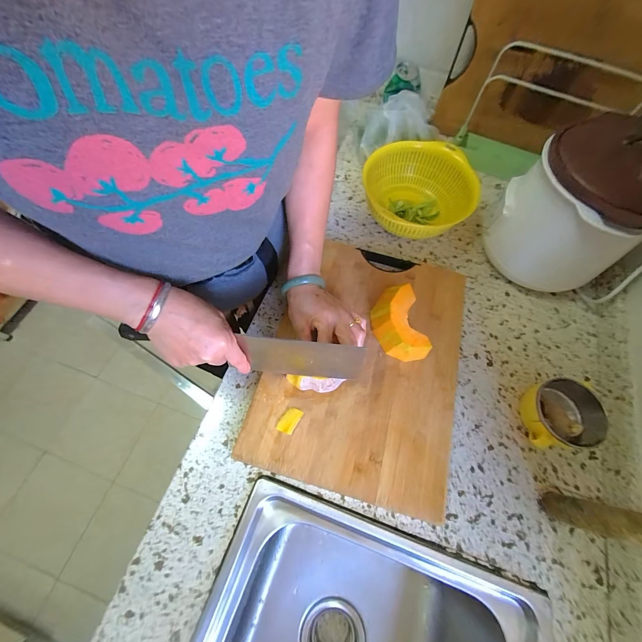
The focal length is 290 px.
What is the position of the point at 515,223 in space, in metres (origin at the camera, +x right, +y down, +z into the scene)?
(0.328, -0.165, 0.490)

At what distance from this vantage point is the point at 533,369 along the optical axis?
49.1 cm

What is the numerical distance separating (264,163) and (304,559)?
64.5cm

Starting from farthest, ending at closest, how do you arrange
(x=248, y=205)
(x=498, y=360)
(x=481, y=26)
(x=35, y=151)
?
(x=481, y=26), (x=498, y=360), (x=248, y=205), (x=35, y=151)

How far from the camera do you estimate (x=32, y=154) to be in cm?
17.2

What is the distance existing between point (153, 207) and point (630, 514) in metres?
0.55

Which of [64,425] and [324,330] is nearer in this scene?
[324,330]

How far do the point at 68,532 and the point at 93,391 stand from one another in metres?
0.48

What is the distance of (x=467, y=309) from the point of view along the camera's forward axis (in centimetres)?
53.4

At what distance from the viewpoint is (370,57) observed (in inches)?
10.32

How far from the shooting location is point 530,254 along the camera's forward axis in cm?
49.8

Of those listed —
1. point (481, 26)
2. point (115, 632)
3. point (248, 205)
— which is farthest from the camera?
point (481, 26)

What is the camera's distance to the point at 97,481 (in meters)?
1.05

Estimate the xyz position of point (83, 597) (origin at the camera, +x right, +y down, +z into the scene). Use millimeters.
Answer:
(-760, 885, 929)

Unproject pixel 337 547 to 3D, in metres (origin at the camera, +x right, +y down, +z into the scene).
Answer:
(0.031, 0.420, 0.539)

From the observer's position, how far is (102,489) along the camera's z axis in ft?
3.42

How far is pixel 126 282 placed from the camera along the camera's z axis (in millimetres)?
289

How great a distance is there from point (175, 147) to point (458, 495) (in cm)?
51.6

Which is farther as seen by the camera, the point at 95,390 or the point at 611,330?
the point at 95,390

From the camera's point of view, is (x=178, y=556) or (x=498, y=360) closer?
(x=178, y=556)

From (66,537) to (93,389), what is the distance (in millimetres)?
503

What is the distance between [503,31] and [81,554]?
1.80 metres

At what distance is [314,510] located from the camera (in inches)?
15.56
